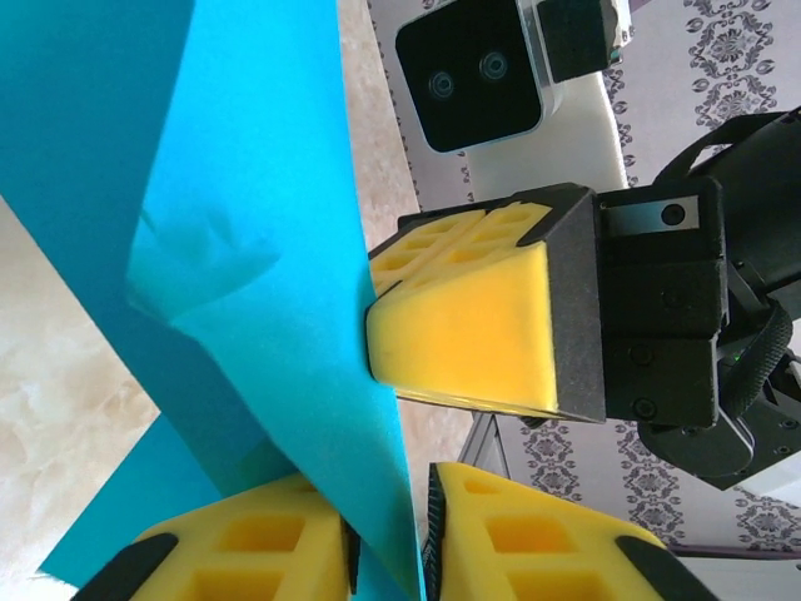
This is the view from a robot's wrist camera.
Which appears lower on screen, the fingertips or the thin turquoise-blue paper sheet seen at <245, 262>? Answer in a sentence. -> In the photo, the fingertips appear lower than the thin turquoise-blue paper sheet seen at <245, 262>.
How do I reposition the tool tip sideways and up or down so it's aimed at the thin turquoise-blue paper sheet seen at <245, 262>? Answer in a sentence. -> In the wrist camera view, aligning the jaws with the thin turquoise-blue paper sheet seen at <245, 262> takes a move of 0.020 metres to the left and 0.049 metres up.
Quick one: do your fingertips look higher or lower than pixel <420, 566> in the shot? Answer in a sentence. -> The fingertips are higher in the shot.
